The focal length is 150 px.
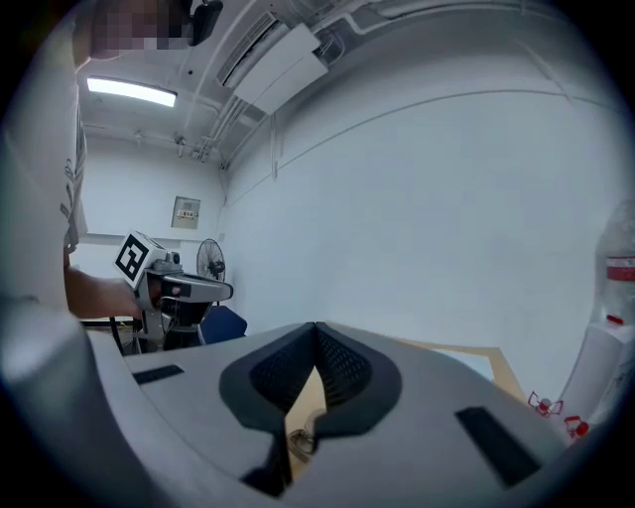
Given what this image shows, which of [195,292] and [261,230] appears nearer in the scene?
[195,292]

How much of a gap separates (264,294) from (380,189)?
1.424 meters

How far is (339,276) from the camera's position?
93.9 centimetres

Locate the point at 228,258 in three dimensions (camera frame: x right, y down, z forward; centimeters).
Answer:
(-145.7, 15.5, 225.4)

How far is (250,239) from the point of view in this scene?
1753 mm

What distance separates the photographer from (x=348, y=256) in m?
0.906

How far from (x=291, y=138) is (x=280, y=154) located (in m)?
0.213

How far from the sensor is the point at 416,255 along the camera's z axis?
2.167 feet

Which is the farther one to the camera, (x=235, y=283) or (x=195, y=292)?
(x=235, y=283)

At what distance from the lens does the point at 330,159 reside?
3.374 ft

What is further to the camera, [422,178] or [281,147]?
[281,147]

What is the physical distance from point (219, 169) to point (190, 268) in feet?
6.576

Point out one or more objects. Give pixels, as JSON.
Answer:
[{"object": "glasses", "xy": [301, 443]}]

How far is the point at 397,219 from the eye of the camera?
72.9 cm

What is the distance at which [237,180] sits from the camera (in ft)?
7.365

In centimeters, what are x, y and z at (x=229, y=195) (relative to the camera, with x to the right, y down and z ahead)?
(-160.5, -97.7, 243.6)

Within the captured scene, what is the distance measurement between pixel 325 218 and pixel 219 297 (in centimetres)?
91.0

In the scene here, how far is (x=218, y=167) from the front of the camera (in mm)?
2484
